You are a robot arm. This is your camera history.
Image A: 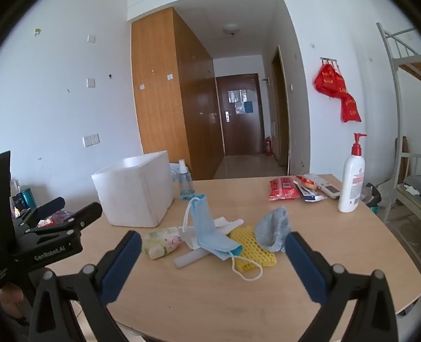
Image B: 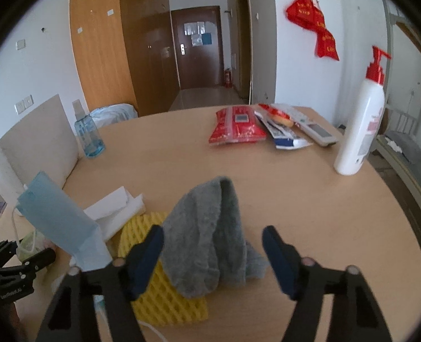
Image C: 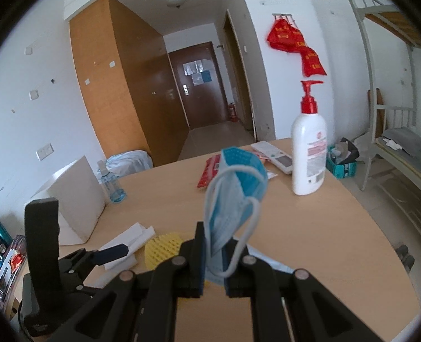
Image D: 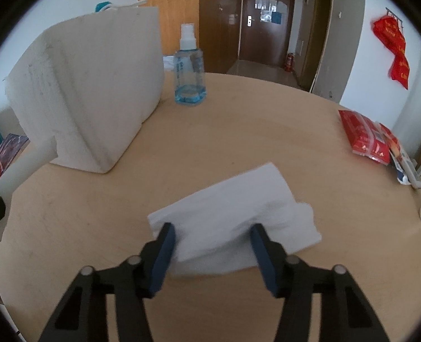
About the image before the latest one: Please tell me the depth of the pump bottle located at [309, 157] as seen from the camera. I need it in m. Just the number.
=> 0.240
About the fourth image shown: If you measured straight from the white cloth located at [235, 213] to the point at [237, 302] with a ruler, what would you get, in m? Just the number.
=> 0.063
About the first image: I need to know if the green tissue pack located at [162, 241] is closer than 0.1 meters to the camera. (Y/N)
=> N
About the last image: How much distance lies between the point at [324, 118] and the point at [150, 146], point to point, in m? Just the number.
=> 0.278
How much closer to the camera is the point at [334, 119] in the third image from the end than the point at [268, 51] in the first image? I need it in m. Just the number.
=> 1.090
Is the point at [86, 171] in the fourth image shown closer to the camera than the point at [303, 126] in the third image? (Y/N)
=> Y
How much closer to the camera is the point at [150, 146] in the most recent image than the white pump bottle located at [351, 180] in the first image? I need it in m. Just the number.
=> 0.112
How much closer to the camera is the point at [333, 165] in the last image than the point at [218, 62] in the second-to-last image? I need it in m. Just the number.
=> 3.152
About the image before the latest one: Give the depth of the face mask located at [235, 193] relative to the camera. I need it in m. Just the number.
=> 0.076
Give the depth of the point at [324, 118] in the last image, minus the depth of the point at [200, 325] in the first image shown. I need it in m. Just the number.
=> 0.087
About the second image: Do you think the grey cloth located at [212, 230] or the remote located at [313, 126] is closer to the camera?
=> grey cloth
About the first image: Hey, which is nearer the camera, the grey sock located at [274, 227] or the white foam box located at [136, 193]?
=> grey sock
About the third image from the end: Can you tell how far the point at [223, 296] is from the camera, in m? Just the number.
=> 0.110
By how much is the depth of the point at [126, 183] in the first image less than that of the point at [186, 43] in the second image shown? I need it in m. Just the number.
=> 2.542
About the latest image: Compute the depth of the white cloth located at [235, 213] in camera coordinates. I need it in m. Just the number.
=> 0.115
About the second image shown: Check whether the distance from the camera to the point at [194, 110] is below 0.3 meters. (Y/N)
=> N
